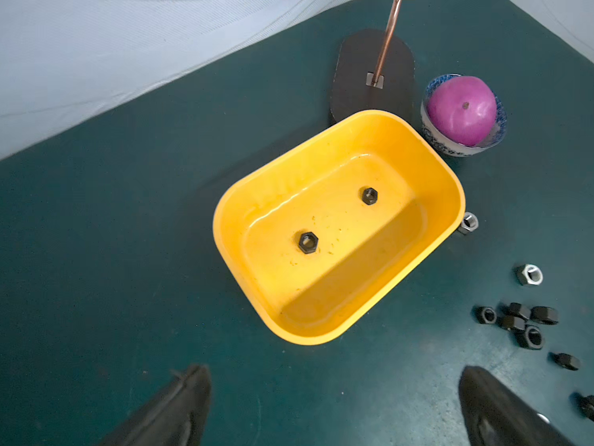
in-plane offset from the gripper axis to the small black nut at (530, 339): right by 22.3 cm; down by 15.3 cm
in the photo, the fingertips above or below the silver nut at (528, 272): below
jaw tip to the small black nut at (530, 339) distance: 31.2 cm
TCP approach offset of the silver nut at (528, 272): 21.2 cm
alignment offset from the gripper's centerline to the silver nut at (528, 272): right by 24.0 cm; down by 10.4 cm
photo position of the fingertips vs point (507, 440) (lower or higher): higher
